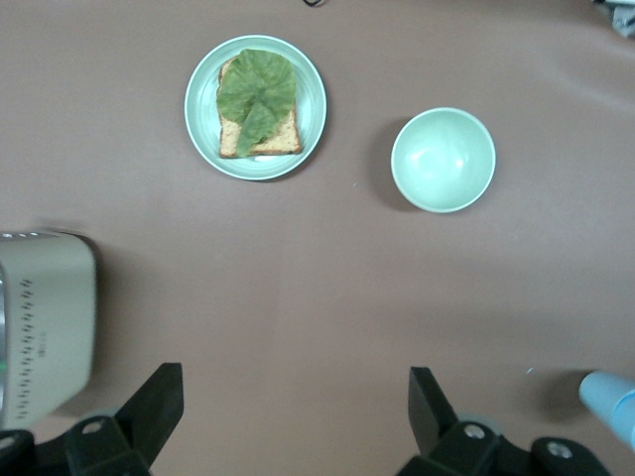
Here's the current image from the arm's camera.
farther of pixel [21, 394] and pixel [146, 165]: Pixel [146, 165]
range to pixel [134, 228]: 57.7 centimetres
pixel [458, 226] depth value: 55.7 centimetres
pixel [232, 342] range from camera: 58.4 centimetres
depth reading for pixel [380, 204]: 56.0 centimetres
spatial distance pixel [380, 204] to pixel [458, 226]: 11.8 centimetres
